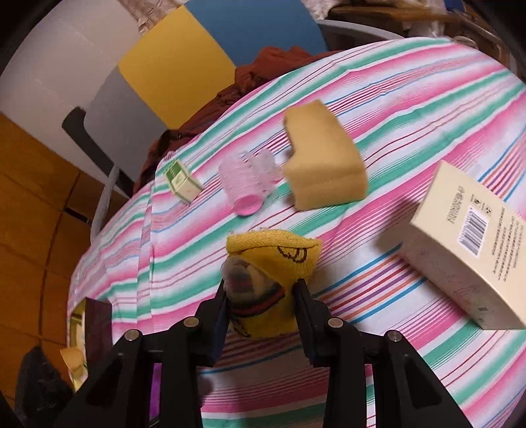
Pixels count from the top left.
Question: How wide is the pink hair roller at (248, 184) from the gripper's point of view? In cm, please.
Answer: 5.3

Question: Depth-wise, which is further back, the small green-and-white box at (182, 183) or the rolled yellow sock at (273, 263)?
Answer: small green-and-white box

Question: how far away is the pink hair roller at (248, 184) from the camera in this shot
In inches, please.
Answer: 6.5

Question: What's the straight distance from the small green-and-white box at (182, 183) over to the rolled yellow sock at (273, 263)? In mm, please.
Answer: 167

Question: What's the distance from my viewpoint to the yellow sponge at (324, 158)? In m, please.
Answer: 0.118

